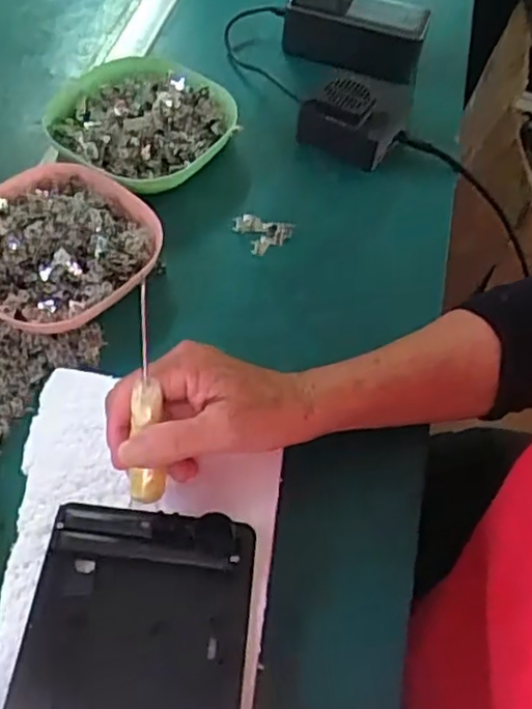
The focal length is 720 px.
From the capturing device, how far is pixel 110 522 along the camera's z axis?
39.3 cm

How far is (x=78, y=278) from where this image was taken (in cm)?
48.0

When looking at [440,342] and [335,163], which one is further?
[335,163]

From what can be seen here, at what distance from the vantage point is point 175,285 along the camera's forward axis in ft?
1.69

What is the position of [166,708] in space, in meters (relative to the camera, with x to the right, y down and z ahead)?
(-0.048, 0.171, 0.356)

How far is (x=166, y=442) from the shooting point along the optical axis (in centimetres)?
36.6

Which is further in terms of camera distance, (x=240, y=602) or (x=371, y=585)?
(x=371, y=585)

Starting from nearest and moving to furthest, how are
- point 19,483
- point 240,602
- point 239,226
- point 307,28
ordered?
point 240,602
point 19,483
point 239,226
point 307,28

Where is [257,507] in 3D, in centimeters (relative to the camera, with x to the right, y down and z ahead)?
(-0.5, 8.7, 41.6)

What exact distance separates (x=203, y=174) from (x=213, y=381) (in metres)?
0.25

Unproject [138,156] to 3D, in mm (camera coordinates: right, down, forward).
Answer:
(-102, -159, 567)

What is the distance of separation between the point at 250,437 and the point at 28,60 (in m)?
0.49

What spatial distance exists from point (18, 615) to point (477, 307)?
31.4 cm

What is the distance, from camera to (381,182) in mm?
599

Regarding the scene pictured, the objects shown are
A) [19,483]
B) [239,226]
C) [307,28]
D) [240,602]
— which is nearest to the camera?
[240,602]

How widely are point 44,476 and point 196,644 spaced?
0.13 m

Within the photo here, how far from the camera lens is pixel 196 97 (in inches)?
23.62

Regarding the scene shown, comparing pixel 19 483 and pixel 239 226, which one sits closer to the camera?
pixel 19 483

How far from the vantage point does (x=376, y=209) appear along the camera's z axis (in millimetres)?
584

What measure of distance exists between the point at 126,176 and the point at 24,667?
36.0 cm

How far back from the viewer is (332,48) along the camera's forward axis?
26.11 inches

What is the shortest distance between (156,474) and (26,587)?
91mm

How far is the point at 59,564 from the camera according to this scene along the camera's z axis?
382mm
